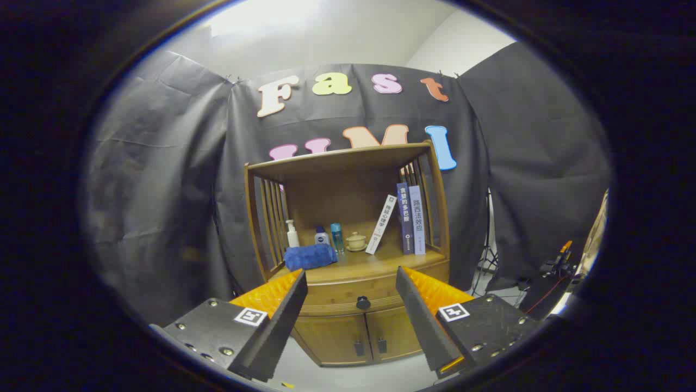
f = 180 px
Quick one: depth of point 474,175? 90.9 centimeters
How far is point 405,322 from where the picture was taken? 42.5 centimeters
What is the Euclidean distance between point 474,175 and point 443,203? 71.2 centimeters
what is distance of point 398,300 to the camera 43.1 centimeters
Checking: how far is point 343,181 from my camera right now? 80.0 centimeters
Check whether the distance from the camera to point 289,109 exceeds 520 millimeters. yes
